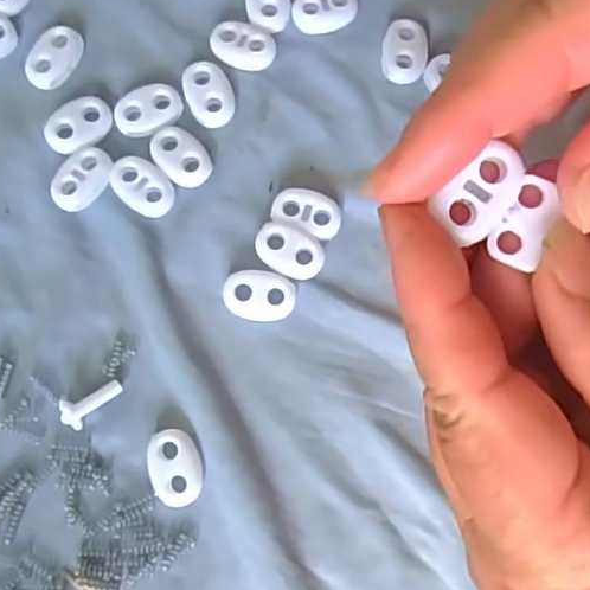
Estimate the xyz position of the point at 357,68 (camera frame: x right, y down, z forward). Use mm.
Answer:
(21, -77, 237)

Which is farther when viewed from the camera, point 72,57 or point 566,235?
point 72,57

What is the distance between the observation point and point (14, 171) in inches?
8.89

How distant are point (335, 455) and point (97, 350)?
0.081 metres

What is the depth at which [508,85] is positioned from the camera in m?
0.127

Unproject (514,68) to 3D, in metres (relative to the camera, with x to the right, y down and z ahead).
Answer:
(0.039, -0.041, 0.126)

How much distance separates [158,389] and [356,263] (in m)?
0.074

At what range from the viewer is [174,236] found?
224 millimetres

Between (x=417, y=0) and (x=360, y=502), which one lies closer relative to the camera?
(x=360, y=502)

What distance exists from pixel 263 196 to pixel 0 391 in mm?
102

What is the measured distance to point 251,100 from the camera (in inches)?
9.15

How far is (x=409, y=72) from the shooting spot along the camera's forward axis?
232 millimetres

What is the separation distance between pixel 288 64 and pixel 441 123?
0.389 ft

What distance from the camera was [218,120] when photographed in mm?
229

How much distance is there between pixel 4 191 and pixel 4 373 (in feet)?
0.194

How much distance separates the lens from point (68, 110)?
225 millimetres

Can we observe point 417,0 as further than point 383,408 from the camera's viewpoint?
Yes

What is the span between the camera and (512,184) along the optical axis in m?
0.140

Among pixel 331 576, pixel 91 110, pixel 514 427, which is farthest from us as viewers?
pixel 91 110

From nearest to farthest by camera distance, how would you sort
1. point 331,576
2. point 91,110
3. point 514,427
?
point 514,427
point 331,576
point 91,110

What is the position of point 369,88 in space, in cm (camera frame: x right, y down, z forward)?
(2.5, -6.9, 23.5)

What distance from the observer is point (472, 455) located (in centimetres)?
12.6
